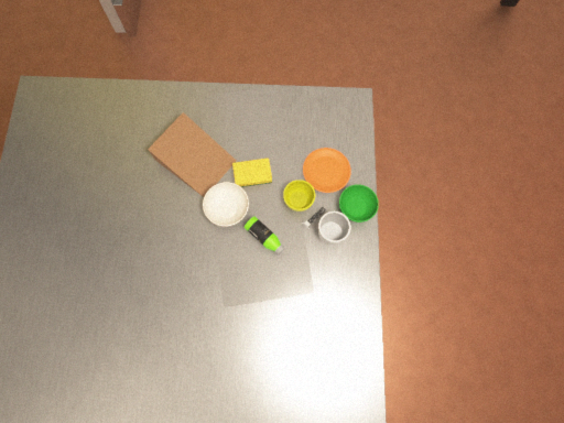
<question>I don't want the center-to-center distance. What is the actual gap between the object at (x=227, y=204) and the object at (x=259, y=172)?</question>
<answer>10 mm</answer>
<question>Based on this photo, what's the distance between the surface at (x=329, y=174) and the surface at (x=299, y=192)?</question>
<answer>110 mm</answer>
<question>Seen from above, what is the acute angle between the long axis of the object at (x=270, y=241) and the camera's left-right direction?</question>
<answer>43°</answer>
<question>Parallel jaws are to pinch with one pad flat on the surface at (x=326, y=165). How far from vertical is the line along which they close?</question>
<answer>0°</answer>
